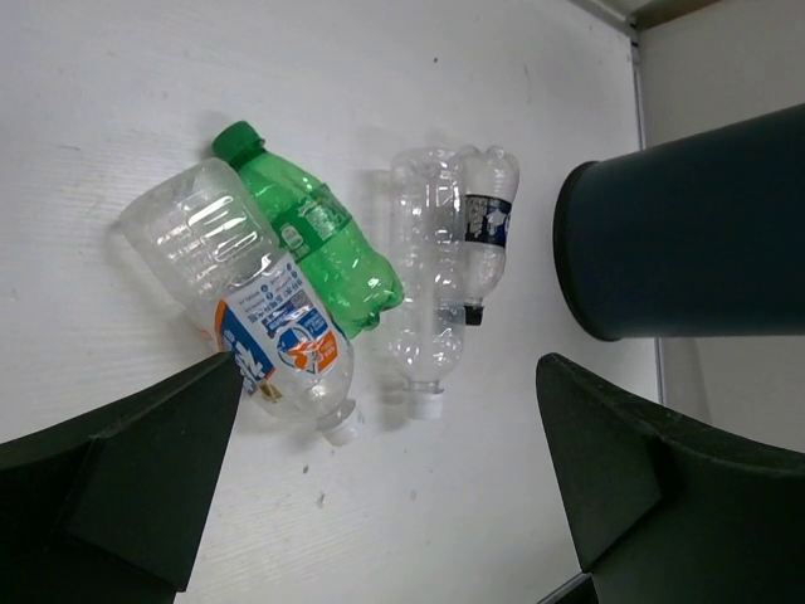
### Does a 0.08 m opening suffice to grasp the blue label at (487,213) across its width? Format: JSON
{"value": true}

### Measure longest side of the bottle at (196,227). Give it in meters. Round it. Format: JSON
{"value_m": 0.19}

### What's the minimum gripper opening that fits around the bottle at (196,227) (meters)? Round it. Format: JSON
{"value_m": 0.07}

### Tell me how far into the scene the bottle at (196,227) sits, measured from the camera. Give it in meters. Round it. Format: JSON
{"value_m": 0.26}

